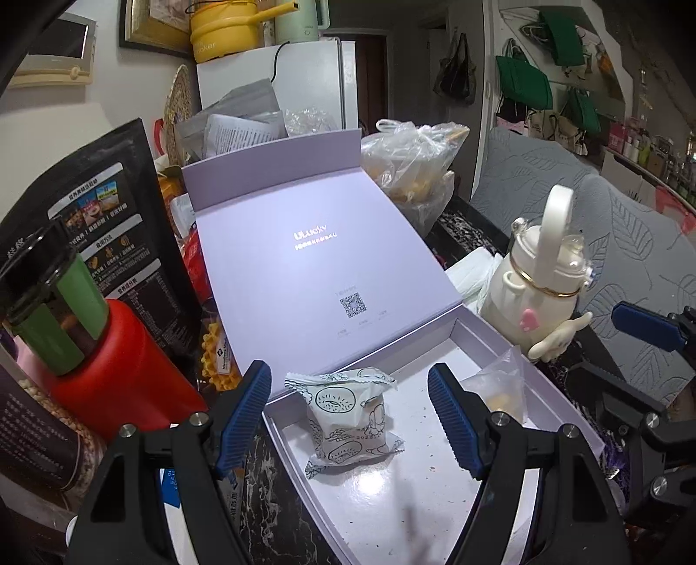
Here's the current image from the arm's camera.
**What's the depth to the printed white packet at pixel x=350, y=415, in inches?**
6.7 in

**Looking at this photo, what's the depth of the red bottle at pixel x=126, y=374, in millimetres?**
122 mm

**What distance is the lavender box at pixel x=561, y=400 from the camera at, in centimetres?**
16.8 cm

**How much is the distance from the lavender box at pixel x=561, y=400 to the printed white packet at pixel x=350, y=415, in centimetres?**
19.2 cm

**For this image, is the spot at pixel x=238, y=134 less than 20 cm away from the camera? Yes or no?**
no

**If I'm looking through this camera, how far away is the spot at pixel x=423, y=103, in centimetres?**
226.8 cm

